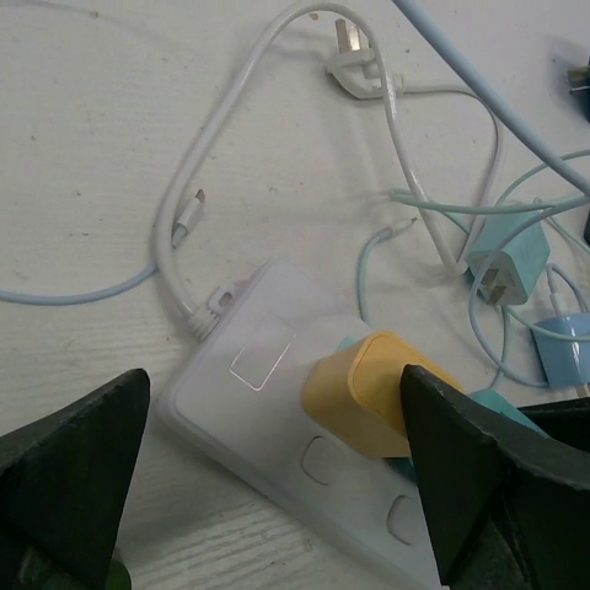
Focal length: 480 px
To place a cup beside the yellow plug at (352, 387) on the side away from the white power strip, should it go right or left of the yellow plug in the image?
Right
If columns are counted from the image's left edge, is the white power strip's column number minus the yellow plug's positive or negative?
Negative
